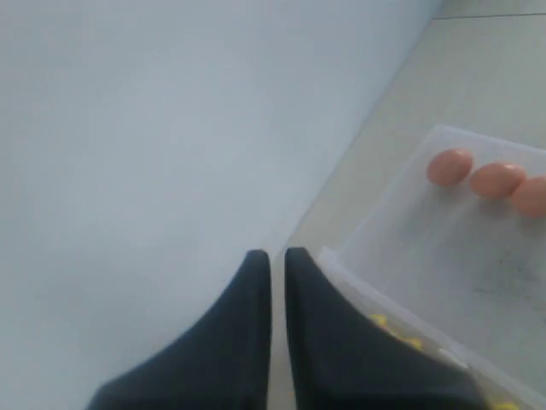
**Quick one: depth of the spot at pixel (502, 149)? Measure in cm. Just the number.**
51

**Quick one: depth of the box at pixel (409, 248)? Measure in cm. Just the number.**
49

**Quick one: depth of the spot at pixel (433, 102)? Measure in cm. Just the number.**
62

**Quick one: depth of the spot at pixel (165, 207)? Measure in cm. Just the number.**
46

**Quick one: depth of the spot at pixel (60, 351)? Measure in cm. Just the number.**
45

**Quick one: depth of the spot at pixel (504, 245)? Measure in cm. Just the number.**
44

